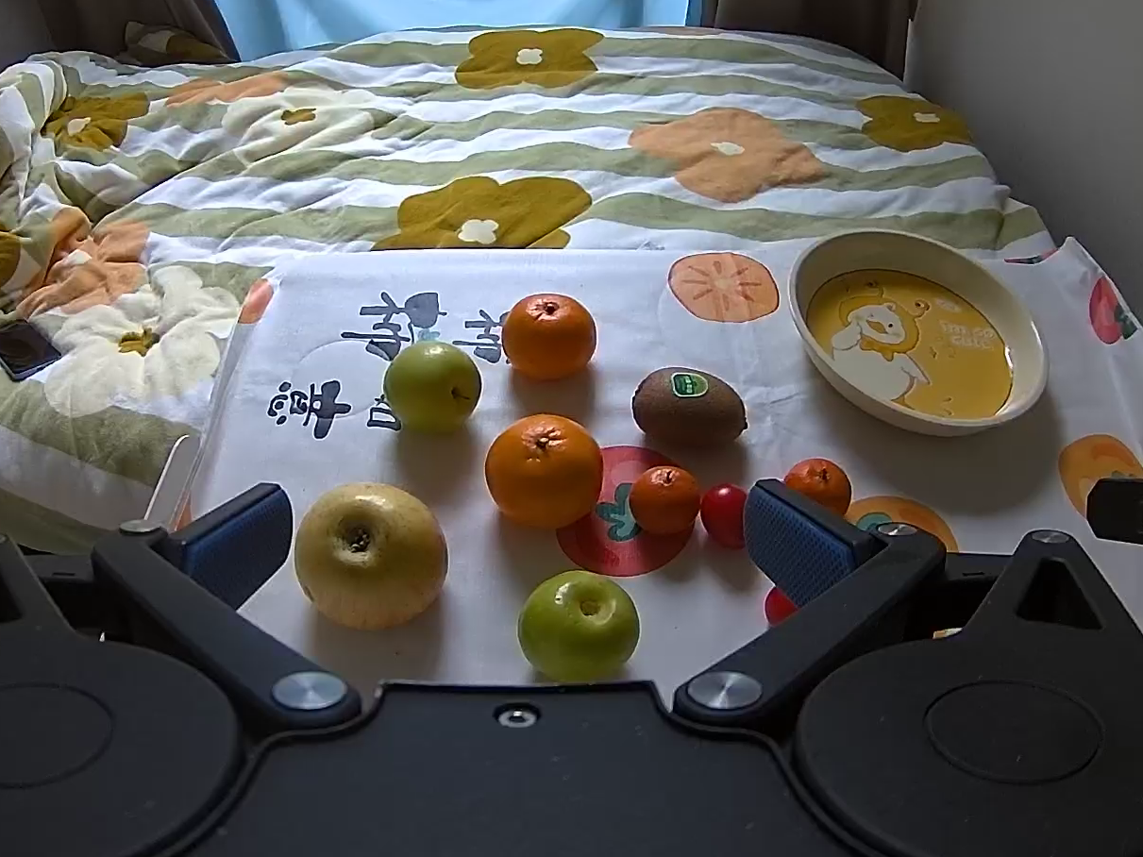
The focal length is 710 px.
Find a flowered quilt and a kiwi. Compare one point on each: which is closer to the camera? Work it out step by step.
Flowered quilt: pixel (436, 147), depth ~ 105.4 cm
Kiwi: pixel (688, 404), depth ~ 37.4 cm
Depths: 37.4 < 105.4
Answer: kiwi
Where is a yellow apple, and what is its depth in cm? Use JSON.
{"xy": [372, 555], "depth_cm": 29.2}
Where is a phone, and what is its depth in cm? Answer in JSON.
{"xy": [23, 347], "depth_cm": 75.3}
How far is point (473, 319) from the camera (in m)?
0.484
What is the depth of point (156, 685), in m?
0.057
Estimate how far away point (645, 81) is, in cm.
117.3
